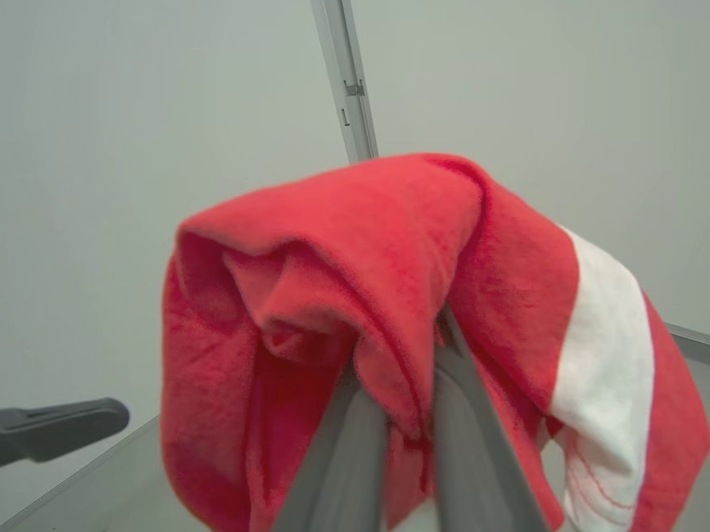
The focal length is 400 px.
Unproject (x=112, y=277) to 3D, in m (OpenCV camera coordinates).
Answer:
(-0.384, 0.020, 0.672)

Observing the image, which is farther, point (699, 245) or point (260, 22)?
point (260, 22)

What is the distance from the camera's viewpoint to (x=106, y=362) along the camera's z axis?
69.5 centimetres

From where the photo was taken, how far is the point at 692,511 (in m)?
0.474

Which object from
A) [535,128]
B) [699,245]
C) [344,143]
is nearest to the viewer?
[699,245]

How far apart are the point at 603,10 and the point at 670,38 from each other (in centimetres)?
10.2

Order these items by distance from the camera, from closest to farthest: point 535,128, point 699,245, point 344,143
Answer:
point 699,245 → point 535,128 → point 344,143

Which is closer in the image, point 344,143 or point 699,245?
point 699,245

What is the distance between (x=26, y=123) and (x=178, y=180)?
20.2 cm

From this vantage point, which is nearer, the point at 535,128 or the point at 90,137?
the point at 90,137

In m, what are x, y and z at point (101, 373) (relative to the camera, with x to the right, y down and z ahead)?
(-0.421, 0.181, 0.694)

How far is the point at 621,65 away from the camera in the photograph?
1.858 ft

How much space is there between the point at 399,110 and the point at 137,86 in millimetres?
516

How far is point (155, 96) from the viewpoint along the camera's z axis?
658mm

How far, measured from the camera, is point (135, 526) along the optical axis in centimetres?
68.3

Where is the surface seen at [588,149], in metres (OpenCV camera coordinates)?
(0.396, -0.200, 0.652)

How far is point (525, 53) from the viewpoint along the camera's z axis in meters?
0.663

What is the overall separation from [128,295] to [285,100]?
1.482 ft

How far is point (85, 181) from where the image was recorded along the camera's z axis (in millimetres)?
621

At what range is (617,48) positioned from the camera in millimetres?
560

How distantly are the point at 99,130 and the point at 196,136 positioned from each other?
0.457 ft

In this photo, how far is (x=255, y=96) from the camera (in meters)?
0.762

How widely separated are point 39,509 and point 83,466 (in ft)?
0.338
